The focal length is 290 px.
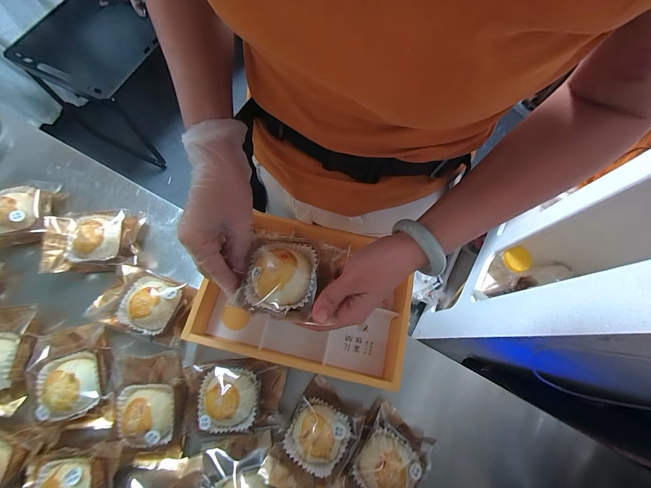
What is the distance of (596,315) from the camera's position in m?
0.41

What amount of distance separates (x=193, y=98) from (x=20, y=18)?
163.6cm

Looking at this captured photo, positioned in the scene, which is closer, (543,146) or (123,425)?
(543,146)

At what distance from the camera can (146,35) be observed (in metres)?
1.14

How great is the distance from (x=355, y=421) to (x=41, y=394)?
36.1 centimetres

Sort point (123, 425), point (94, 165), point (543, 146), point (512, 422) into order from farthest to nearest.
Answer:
point (512, 422) > point (94, 165) > point (123, 425) > point (543, 146)

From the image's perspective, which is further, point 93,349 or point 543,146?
point 93,349

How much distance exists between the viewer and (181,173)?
1492 mm

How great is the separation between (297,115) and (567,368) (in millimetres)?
743

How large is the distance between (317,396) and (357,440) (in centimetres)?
6.4

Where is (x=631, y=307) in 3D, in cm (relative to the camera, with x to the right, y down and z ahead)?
(39.0, 8.1, 37.0)

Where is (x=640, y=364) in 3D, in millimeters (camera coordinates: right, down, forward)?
(544, 209, 501)

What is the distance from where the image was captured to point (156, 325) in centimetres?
35.7

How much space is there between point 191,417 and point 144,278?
18.2 cm

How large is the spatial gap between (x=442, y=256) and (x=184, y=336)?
0.29 m

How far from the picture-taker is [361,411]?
36.0 cm

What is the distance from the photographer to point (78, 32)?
1.17m

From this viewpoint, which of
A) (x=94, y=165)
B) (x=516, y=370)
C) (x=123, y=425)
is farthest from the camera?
(x=516, y=370)

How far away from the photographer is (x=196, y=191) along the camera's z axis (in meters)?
0.24

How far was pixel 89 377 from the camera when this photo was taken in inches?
13.29

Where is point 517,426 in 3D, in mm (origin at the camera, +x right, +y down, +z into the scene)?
(390, 372, 592)

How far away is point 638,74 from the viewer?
0.592 ft

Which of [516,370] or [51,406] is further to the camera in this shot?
[516,370]
